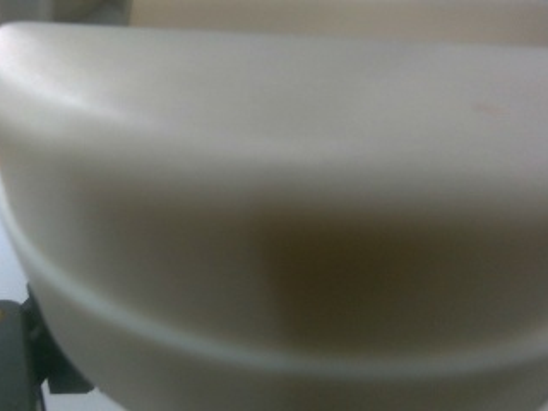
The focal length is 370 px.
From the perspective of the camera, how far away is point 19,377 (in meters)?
0.049

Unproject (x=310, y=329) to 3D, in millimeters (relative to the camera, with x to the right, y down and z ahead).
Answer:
(6, 19, 58)

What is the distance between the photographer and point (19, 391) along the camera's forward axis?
0.046 m

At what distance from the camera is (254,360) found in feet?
0.185

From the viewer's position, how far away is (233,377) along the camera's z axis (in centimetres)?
5.6

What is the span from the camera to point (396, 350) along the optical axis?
6.0 centimetres

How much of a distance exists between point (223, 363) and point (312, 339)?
0.014 meters

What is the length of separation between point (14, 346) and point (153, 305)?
0.071ft

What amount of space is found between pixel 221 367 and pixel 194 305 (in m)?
0.010

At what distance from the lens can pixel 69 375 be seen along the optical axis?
0.063 meters

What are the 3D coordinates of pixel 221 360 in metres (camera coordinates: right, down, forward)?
(-0.008, 0.024, 0.056)

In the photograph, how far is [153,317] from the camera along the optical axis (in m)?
0.058

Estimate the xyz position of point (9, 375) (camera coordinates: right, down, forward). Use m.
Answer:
(-0.037, 0.024, 0.048)

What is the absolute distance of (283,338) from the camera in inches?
2.25

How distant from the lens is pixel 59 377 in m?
0.063
